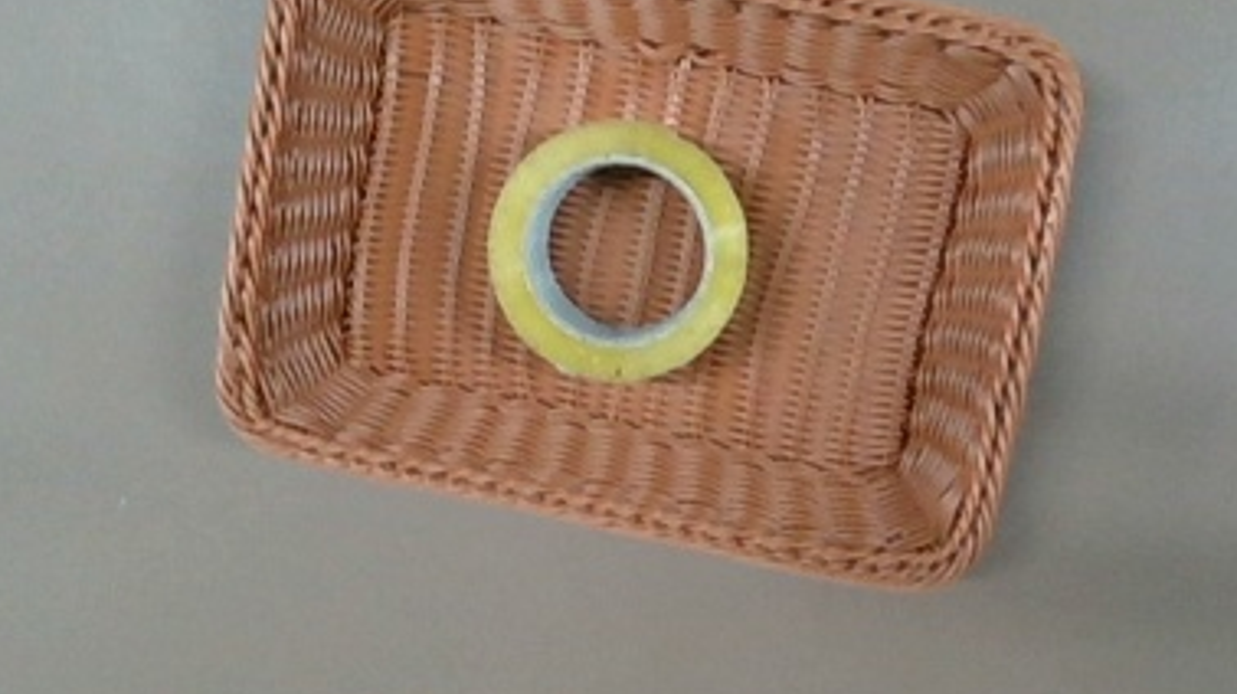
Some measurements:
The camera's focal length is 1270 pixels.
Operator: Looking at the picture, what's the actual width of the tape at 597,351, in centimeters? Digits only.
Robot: 11.2
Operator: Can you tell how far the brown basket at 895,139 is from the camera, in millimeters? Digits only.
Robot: 584
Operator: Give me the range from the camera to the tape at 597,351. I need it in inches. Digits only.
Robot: 21.8
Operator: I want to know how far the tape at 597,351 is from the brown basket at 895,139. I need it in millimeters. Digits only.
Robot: 169
